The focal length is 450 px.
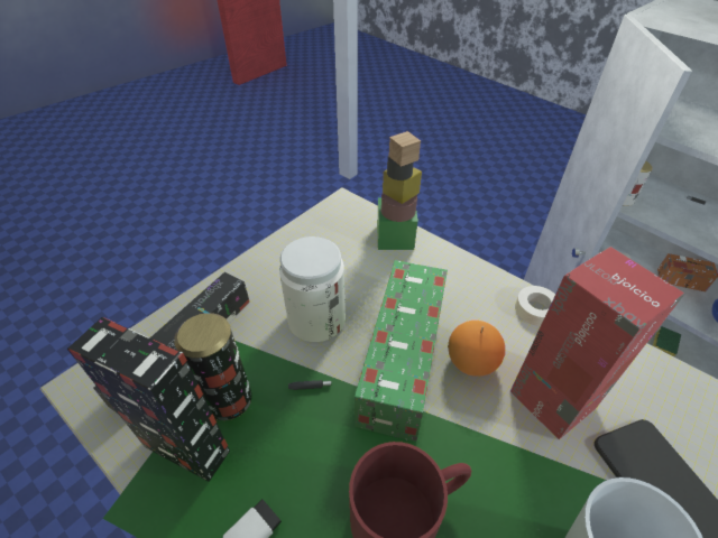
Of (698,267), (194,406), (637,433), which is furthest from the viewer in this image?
(698,267)

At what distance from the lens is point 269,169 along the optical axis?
7.601 feet

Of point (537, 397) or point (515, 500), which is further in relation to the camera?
point (537, 397)

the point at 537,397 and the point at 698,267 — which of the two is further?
the point at 698,267

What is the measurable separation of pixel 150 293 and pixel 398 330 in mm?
1467

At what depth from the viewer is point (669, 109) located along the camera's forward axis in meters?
0.87

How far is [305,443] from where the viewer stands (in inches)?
19.49

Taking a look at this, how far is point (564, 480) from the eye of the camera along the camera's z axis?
0.47 metres

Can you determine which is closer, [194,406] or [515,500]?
[194,406]

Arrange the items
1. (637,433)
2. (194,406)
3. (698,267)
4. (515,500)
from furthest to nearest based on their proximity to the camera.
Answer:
(698,267) → (637,433) → (515,500) → (194,406)

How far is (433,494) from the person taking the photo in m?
0.42

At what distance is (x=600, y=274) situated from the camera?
397 mm

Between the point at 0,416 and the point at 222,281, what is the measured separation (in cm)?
126.0

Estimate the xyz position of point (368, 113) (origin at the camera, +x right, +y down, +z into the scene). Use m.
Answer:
(0.058, -0.944, 2.749)

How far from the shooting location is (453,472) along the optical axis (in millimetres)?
403

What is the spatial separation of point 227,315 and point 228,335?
172mm

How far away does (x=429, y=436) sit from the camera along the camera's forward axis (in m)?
0.50

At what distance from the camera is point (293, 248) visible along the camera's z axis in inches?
21.07

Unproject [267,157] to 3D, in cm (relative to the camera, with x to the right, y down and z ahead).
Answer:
(-48.5, -59.2, 239.9)

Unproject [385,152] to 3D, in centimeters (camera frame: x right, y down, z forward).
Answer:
(14.2, -62.4, 243.3)

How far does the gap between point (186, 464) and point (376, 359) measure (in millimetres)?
219

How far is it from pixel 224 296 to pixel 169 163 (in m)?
2.04

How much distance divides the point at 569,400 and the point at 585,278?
141 millimetres
